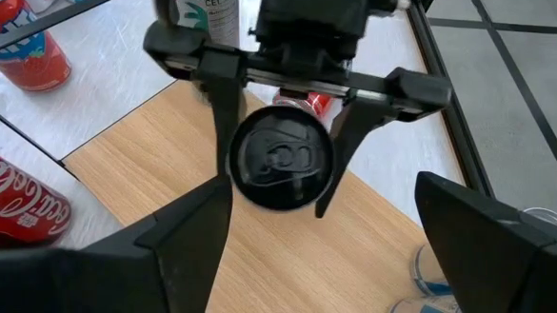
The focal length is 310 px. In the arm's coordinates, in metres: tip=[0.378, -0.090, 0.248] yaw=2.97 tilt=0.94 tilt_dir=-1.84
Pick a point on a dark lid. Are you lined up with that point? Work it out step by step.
Dark lid: at (281, 149)
Going straight down, the gripper lands at: (277, 281)
Error right in the picture ≈ -0.013 m
Error up in the picture ≈ 0.040 m
Picture right, in the arm's axes = (cos(yaw), sin(yaw)) = (cos(2.97), sin(2.97)) = (-0.985, 0.171)
Picture up, in the arm's axes = (-sin(yaw), cos(yaw)) = (-0.171, -0.985)
Move = error right · picture right + error up · picture up = -0.013 · (-0.985, 0.171) + 0.040 · (-0.171, -0.985) = (0.006, -0.042) m
New position = tip + move = (0.378, -0.090) + (0.006, -0.042) = (0.384, -0.132) m
Length of the move = √(0.006² + (-0.042)²) = 0.042 m
Lined up (within 0.02 m)? 0.042 ≥ 0.02, so no
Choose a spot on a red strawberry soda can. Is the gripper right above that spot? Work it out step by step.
Red strawberry soda can: at (31, 62)
Going straight down, the gripper lands at: (277, 281)
Error right in the picture ≈ -0.287 m
Error up in the picture ≈ 0.214 m
Picture right, in the arm's axes = (cos(yaw), sin(yaw)) = (cos(2.97), sin(2.97)) = (-0.985, 0.171)
Picture up, in the arm's axes = (-sin(yaw), cos(yaw)) = (-0.171, -0.985)
Move = error right · picture right + error up · picture up = -0.287 · (-0.985, 0.171) + 0.214 · (-0.171, -0.985) = (0.246, -0.260) m
New position = tip + move = (0.378, -0.090) + (0.246, -0.260) = (0.624, -0.350) m
Length of the move = √(0.246² + (-0.260)²) = 0.358 m
Lined up (within 0.02 m)? 0.358 ≥ 0.02, so no
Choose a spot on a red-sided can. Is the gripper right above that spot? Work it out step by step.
Red-sided can: at (29, 208)
Going straight down, the gripper lands at: (277, 281)
Error right in the picture ≈ -0.213 m
Error up in the picture ≈ 0.045 m
Picture right, in the arm's axes = (cos(yaw), sin(yaw)) = (cos(2.97), sin(2.97)) = (-0.985, 0.171)
Picture up, in the arm's axes = (-sin(yaw), cos(yaw)) = (-0.171, -0.985)
Move = error right · picture right + error up · picture up = -0.213 · (-0.985, 0.171) + 0.045 · (-0.171, -0.985) = (0.202, -0.081) m
New position = tip + move = (0.378, -0.090) + (0.202, -0.081) = (0.580, -0.171) m
Length of the move = √(0.202² + (-0.081)²) = 0.218 m
Lined up (within 0.02 m)? 0.218 ≥ 0.02, so no
